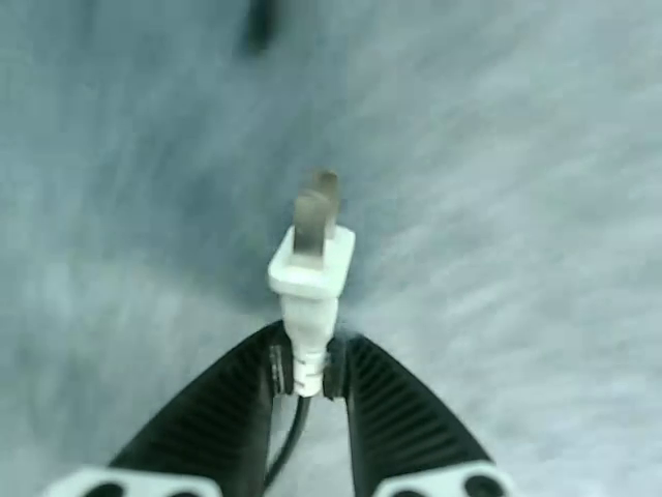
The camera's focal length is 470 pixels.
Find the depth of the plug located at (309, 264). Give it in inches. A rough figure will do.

Roughly 4 inches.

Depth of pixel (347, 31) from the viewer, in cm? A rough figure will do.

Around 10 centimeters.

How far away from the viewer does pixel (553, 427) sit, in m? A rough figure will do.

Looks like 0.14 meters.

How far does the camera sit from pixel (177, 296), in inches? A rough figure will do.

Depth: 5 inches.

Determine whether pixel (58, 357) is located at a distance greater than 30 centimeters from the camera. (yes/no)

No.

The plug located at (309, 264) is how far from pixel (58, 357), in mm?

Close to 86 millimeters.

